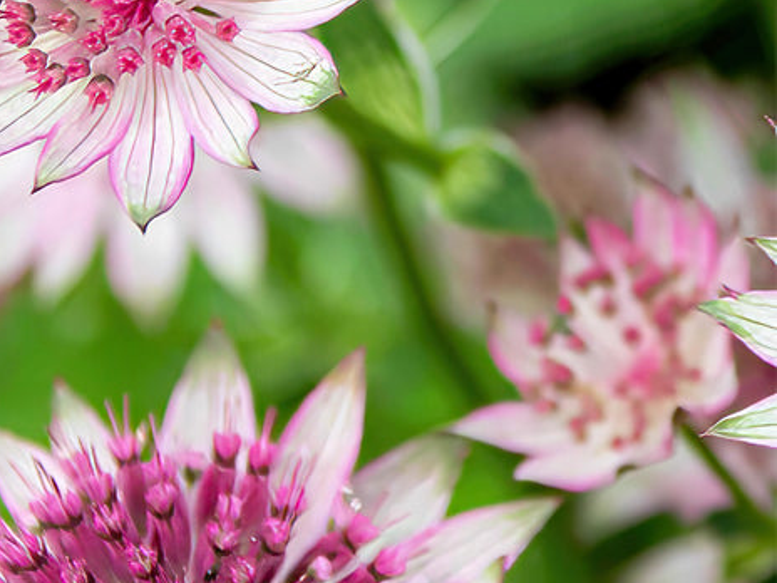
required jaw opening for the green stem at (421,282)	0.2 cm
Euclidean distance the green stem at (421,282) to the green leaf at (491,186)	1.5 cm
